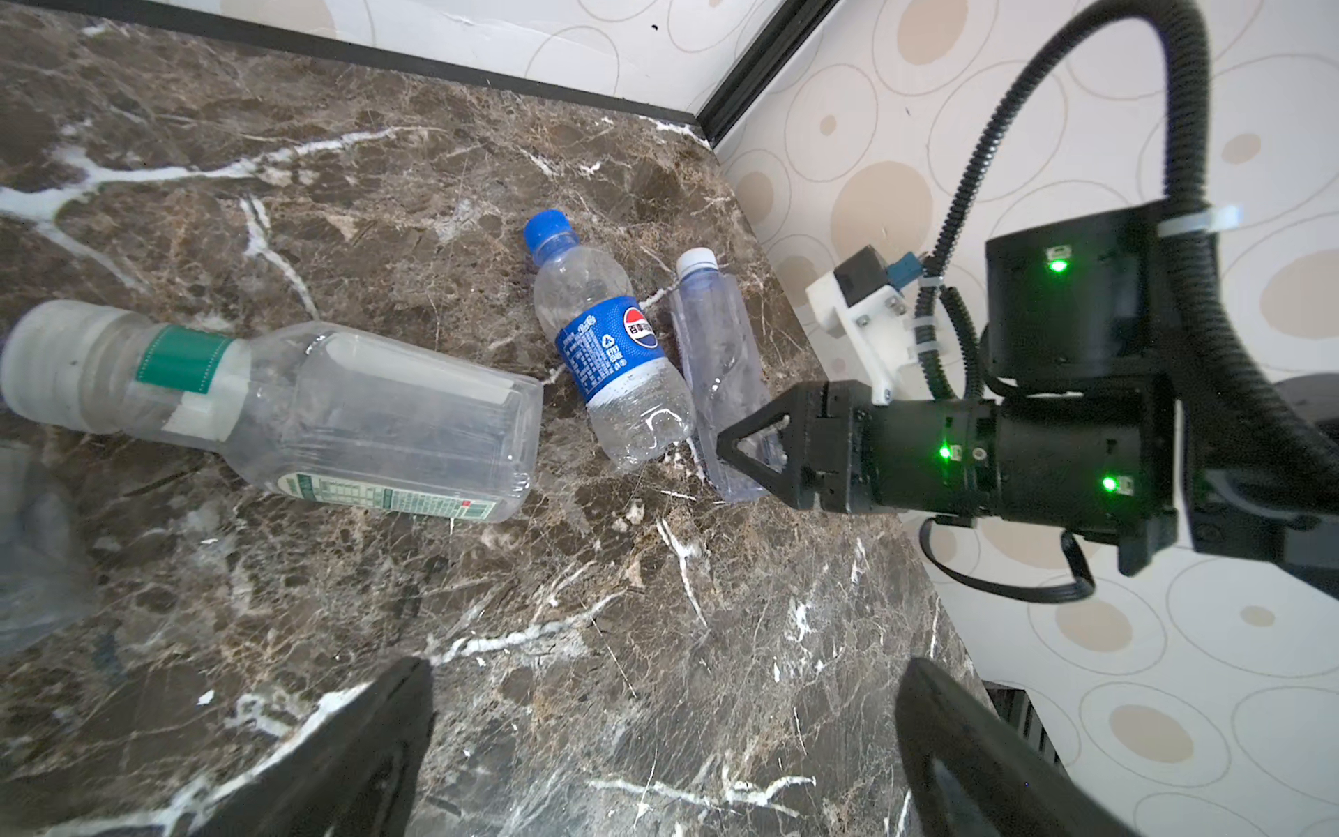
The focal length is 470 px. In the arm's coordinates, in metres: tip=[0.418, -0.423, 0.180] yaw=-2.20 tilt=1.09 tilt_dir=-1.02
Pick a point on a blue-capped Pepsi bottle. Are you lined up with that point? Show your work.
Blue-capped Pepsi bottle: pixel (630, 381)
Going straight down, the gripper lands at: (443, 694)
Offset right in the image: about 0.056 m
Offset up in the image: about 0.144 m
Image right, in the arm's axes = (cos(yaw), sin(yaw)) = (cos(-2.20), sin(-2.20)) = (-0.589, -0.808)
Image up, in the arm's axes = (-sin(yaw), cos(yaw)) = (0.808, -0.589)
Move = offset right * image right + offset up * image up = 0.056 * (-0.589, -0.808) + 0.144 * (0.808, -0.589) = (0.083, -0.130) m
New position = tip + move = (0.418, -0.423) + (0.083, -0.130) = (0.501, -0.553) m
Length of the move = sqrt(0.083^2 + (-0.130)^2) = 0.154 m
Lined up (within 0.02 m)? 0.154 >= 0.02, so no
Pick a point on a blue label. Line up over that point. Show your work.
Blue label: pixel (607, 341)
Going straight down, the gripper lands at: (443, 694)
Offset right in the image: about 0.040 m
Offset up in the image: about 0.164 m
Image right, in the arm's axes = (cos(yaw), sin(yaw)) = (cos(-2.20), sin(-2.20)) = (-0.589, -0.808)
Image up, in the arm's axes = (-sin(yaw), cos(yaw)) = (0.808, -0.589)
Move = offset right * image right + offset up * image up = 0.040 * (-0.589, -0.808) + 0.164 * (0.808, -0.589) = (0.109, -0.129) m
New position = tip + move = (0.418, -0.423) + (0.109, -0.129) = (0.527, -0.552) m
Length of the move = sqrt(0.109^2 + (-0.129)^2) = 0.169 m
Lined up already (within 0.02 m)? 0.169 >= 0.02, so no
